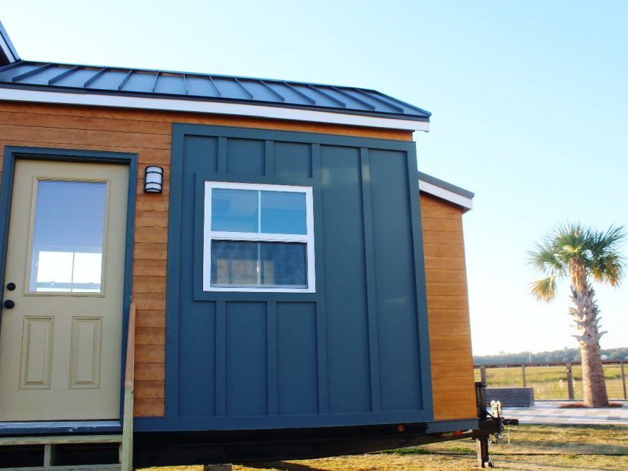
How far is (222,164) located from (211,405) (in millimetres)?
1859

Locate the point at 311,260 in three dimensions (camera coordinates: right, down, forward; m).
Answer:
(-0.02, 0.20, 4.42)

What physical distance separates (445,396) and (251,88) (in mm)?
3296

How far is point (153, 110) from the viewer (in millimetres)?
4401

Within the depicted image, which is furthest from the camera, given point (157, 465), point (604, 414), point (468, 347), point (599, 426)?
point (604, 414)

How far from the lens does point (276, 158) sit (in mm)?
4578

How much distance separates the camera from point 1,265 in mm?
3938

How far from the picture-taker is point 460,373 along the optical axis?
4673mm

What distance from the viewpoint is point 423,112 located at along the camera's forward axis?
495 cm

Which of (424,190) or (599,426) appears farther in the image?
(599,426)

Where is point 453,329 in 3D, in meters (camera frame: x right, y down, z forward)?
(1.20, 0.81, 4.77)

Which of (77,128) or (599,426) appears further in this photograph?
(599,426)

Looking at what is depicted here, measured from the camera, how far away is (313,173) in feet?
15.1

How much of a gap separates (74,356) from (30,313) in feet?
1.44

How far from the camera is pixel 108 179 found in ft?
14.2

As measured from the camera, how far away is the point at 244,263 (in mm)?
4281

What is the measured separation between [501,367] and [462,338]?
38.9 feet

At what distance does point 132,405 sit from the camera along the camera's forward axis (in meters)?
3.45

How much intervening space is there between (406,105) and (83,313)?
334cm

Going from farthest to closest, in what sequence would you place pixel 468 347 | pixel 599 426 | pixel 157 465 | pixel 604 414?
pixel 604 414
pixel 599 426
pixel 468 347
pixel 157 465

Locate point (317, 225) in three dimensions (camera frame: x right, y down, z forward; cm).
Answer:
(3, -8, 450)

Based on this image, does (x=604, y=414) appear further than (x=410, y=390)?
Yes

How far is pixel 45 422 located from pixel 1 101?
94.0 inches
